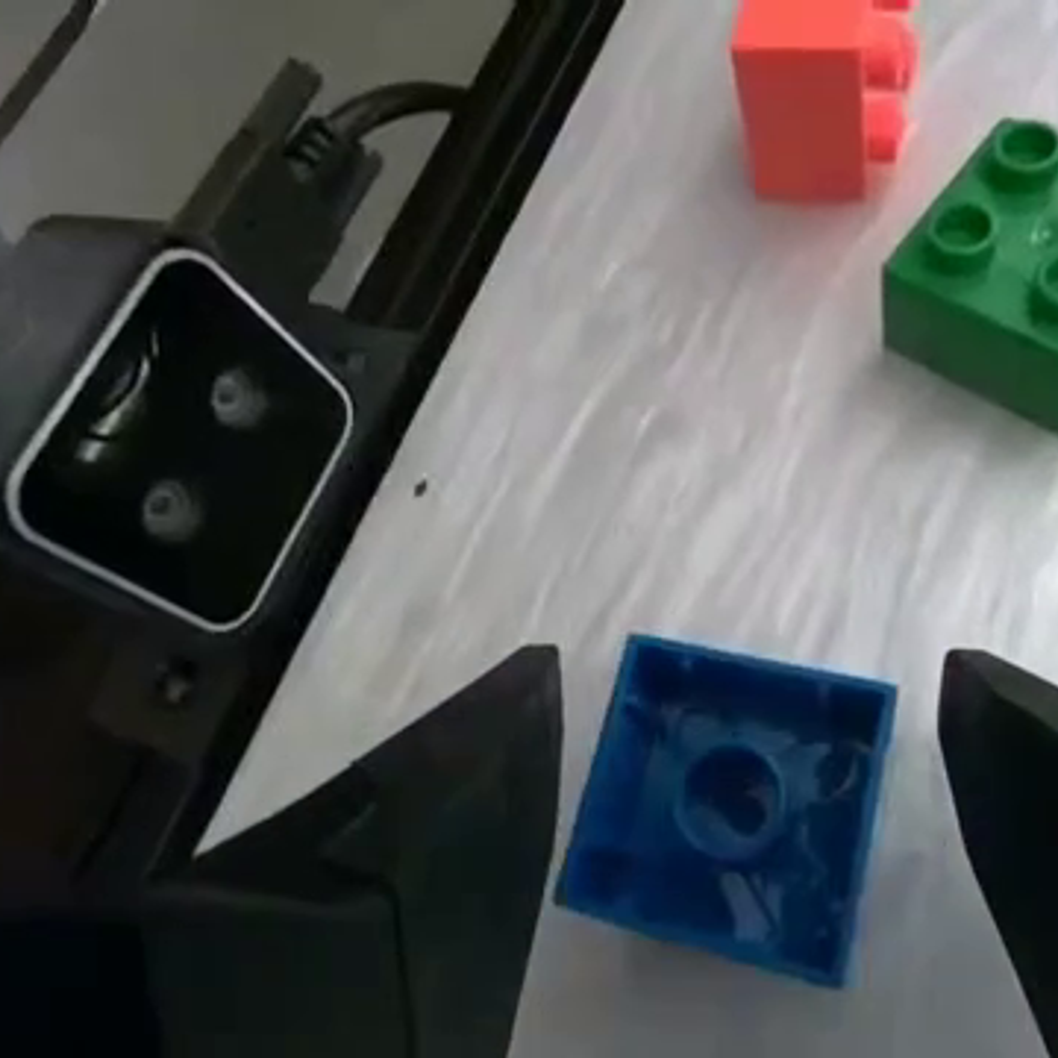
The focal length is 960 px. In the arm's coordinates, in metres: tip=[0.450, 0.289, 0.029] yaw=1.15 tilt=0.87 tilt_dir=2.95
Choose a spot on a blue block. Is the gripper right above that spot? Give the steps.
Blue block: pixel (724, 806)
Spot straight below the gripper: (754, 690)
Gap right in the image ≈ -0.004 m
Gap up in the image ≈ -0.013 m
Image right, in the arm's axes = (cos(yaw), sin(yaw)) = (cos(1.15), sin(1.15)) = (0.408, 0.913)
Image up, in the arm's axes = (-sin(yaw), cos(yaw)) = (-0.913, 0.408)
Move = gap right × image right + gap up × image up = -0.004 × (0.408, 0.913) + (-0.013) × (-0.913, 0.408) = (0.010, -0.009) m
Goal = tip + move = (0.450, 0.289) + (0.010, -0.009) = (0.460, 0.280) m
Length of the move = √(0.010² + (-0.009)²) = 0.013 m
Lined up (within 0.02 m)? 0.013 < 0.02, so yes
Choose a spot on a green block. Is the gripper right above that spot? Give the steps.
Green block: pixel (1035, 263)
Spot straight below the gripper: (754, 690)
Gap right in the image ≈ 0.040 m
Gap up in the image ≈ 0.056 m
Image right, in the arm's axes = (cos(yaw), sin(yaw)) = (cos(1.15), sin(1.15)) = (0.408, 0.913)
Image up, in the arm's axes = (-sin(yaw), cos(yaw)) = (-0.913, 0.408)
Move = gap right × image right + gap up × image up = 0.040 × (0.408, 0.913) + 0.056 × (-0.913, 0.408) = (-0.035, 0.059) m
Goal = tip + move = (0.450, 0.289) + (-0.035, 0.059) = (0.415, 0.348) m
Length of the move = √((-0.035)² + 0.059²) = 0.069 m
Lined up (within 0.02 m)? 0.069 ≥ 0.02, so no
